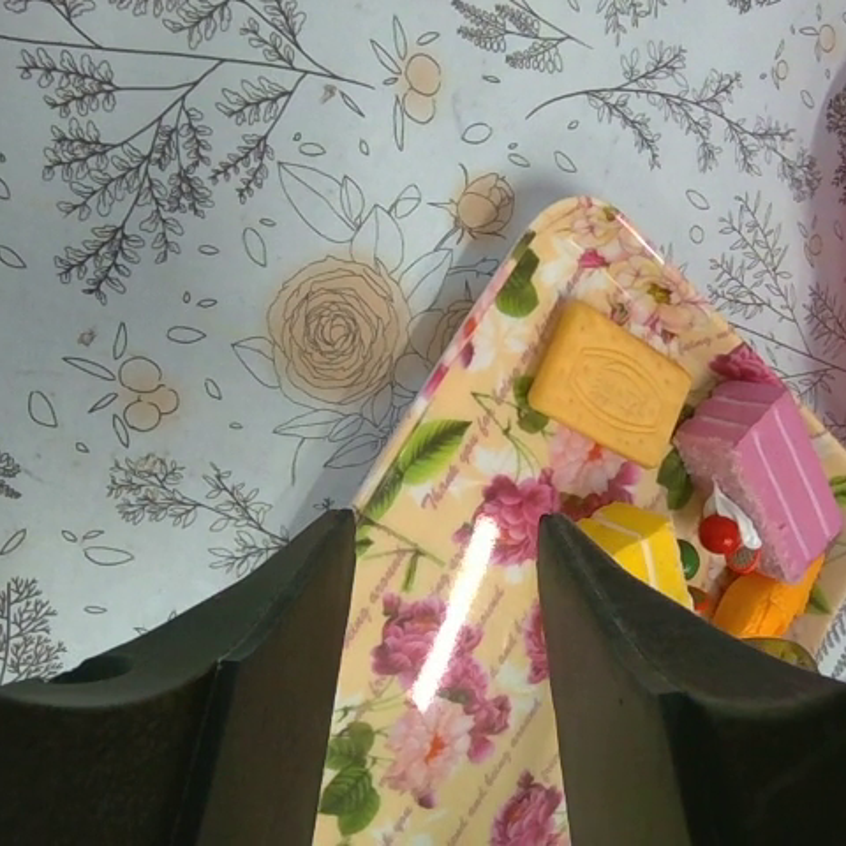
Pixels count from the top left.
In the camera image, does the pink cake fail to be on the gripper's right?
no
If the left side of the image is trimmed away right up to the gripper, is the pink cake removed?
no
